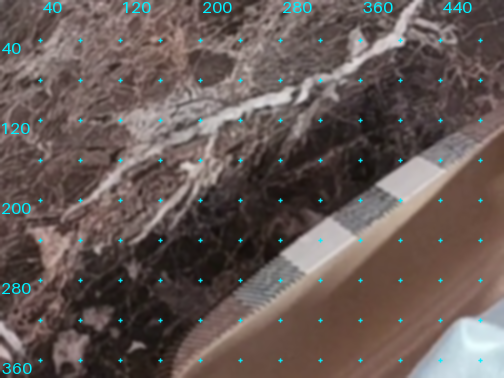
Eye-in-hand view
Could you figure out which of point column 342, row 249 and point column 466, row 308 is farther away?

Point column 466, row 308

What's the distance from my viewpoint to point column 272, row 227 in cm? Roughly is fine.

Around 19 centimeters

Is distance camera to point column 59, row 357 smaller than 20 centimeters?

Yes

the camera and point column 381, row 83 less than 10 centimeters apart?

No

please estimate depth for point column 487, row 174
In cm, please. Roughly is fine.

Around 17 centimeters

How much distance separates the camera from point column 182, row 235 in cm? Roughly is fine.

Around 18 centimeters

